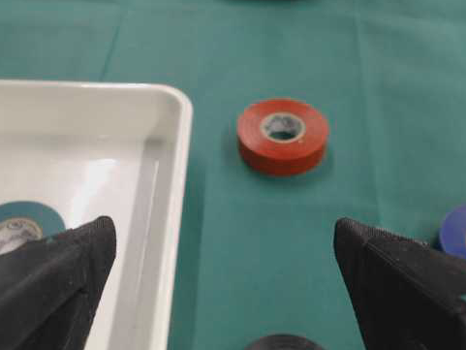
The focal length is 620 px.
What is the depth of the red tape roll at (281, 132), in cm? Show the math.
Actual span ≈ 7.1 cm
Edges: (238, 137), (326, 137)
Span in the image = 326 − 238 = 88 px
Distance from the camera = focal length × actual span ÷ span in the image = 620 × 7.1 ÷ 88 = 50.0 cm
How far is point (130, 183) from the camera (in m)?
0.489
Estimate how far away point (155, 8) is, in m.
0.655
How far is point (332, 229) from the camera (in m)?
0.462
